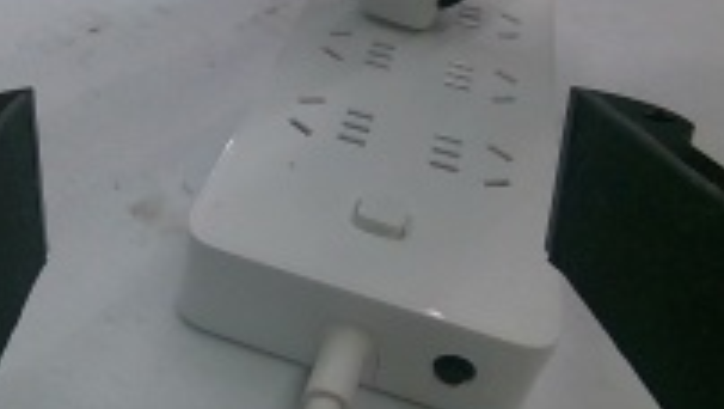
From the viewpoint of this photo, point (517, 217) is 20.6 cm away.
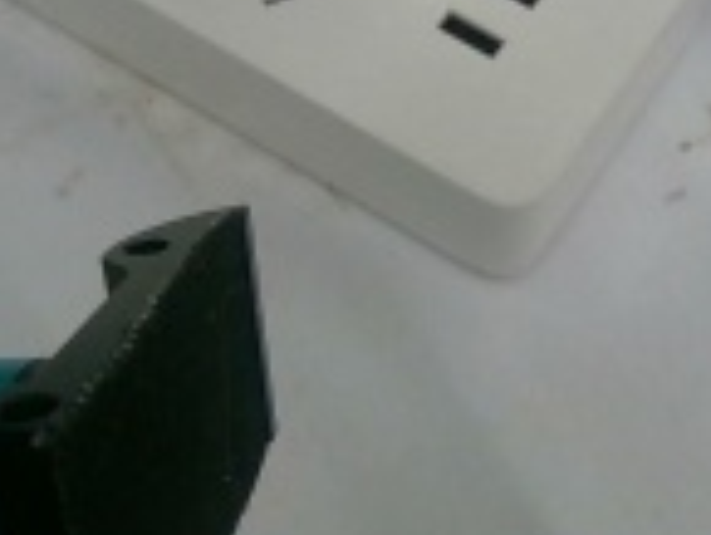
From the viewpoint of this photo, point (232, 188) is 22.4 cm away.
